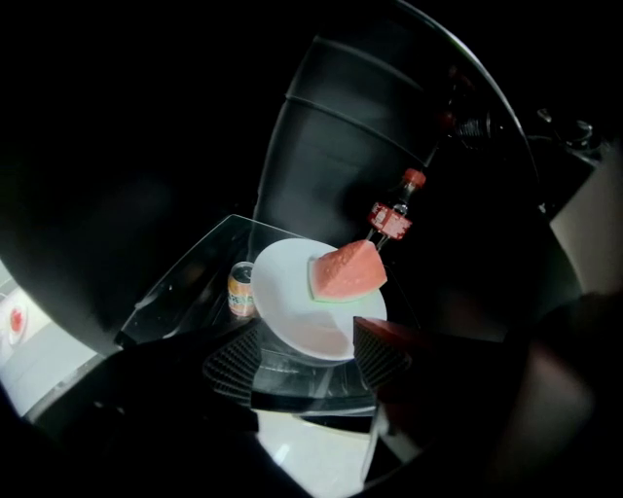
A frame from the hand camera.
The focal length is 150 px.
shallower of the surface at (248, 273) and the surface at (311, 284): The surface at (311, 284).
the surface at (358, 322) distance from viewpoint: 8.2 cm.
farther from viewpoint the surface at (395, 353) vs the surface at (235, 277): The surface at (235, 277).
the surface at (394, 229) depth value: 17.5 cm.
